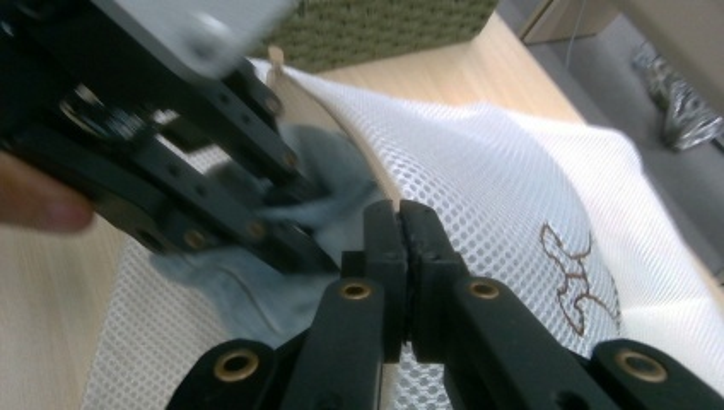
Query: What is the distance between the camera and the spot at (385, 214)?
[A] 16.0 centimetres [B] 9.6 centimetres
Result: B
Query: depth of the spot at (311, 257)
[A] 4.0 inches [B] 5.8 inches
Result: B
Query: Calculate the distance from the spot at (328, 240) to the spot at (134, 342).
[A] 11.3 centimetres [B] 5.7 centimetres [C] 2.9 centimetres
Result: A
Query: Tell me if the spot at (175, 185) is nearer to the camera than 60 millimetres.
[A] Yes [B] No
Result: B
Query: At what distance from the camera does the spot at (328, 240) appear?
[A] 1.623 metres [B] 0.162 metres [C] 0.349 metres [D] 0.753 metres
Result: B
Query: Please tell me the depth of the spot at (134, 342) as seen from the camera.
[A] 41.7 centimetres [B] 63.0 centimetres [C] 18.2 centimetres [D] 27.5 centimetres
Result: C
